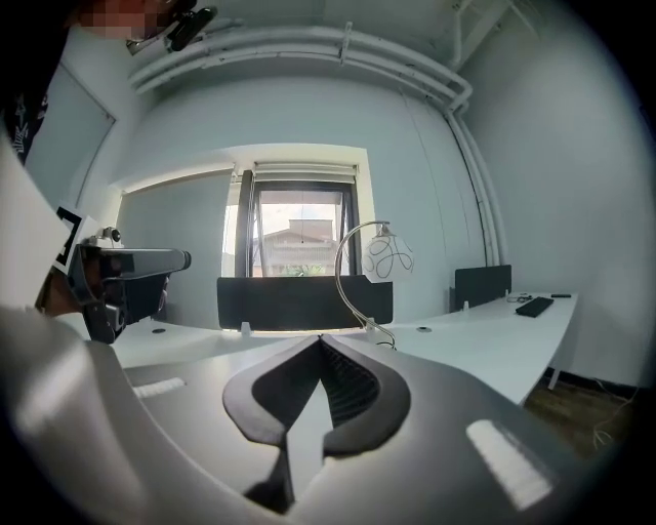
the point at column 270, row 210 distance to camera = 102.5 centimetres
the point at column 302, row 263 distance from lens = 103.5 centimetres
the lamp z-depth = 33.3 centimetres
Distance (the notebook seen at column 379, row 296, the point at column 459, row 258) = Not in view
